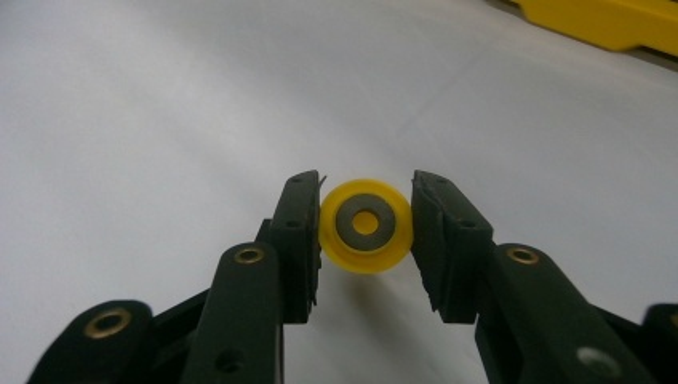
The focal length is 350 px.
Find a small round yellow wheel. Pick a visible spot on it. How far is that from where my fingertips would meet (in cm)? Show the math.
Where the fingertips would meet: pixel (365, 212), depth: about 11.2 cm
Small round yellow wheel: pixel (365, 236), depth: about 8.9 cm
Ahead = object depth - fingertip depth = 8.9 - 11.2 = -2.3 cm
Right of the fingertips: about -0.2 cm
Down from the fingertips: about 0.5 cm
Total distance = sqrt(ahead^2 + right^2 + down^2) = sqrt((-2.3)^2 + (-0.2)^2 + 0.5^2) = 2.4 cm
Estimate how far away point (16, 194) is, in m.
0.15
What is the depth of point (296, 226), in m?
0.07
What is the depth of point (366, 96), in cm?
18.2
